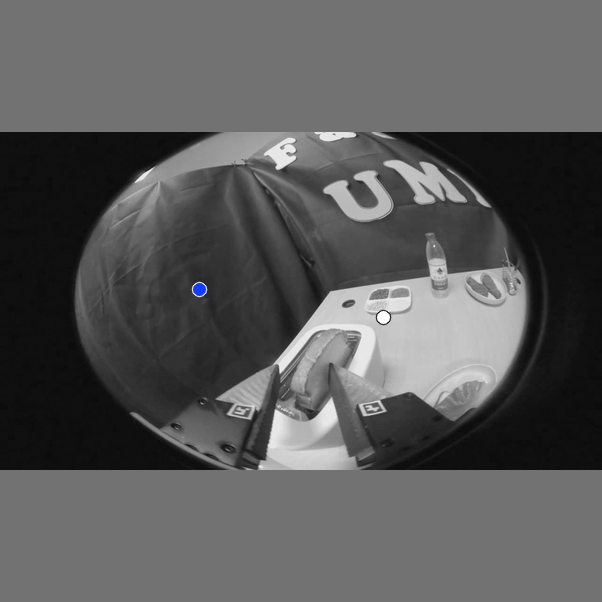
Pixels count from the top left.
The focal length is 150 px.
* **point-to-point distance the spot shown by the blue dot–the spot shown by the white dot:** 69.8 centimeters
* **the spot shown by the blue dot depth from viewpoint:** 51.1 centimeters
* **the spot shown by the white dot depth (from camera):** 46.4 centimeters
